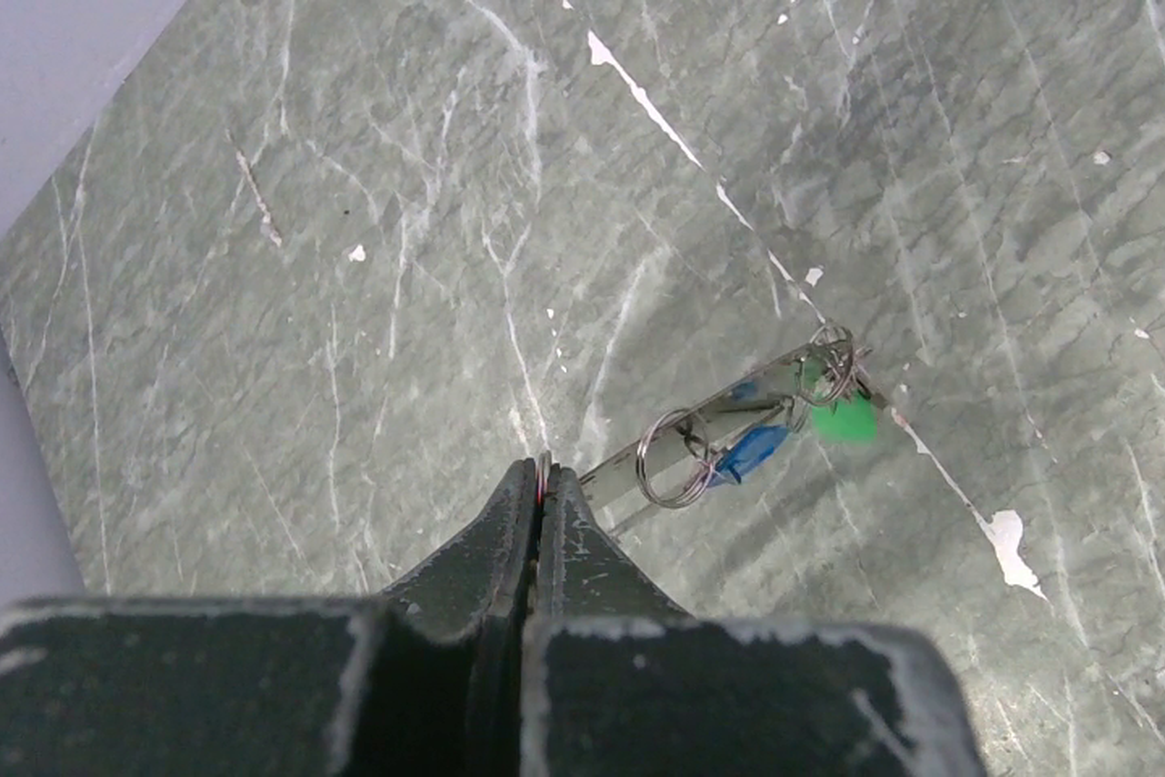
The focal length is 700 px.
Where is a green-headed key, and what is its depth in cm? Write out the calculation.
Position in the image: (845, 416)
Opposite edges: (818, 433), (876, 410)
Size in pixels = √((876 − 818)² + (433 − 410)²) = 62 px
Real size ≈ 2.5 cm
Distance from the camera = focal length × real size ÷ size in pixels = 700 × 2.5 ÷ 62 = 28.2 cm
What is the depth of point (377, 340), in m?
0.401
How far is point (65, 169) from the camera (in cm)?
54.8
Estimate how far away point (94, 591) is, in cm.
49.0
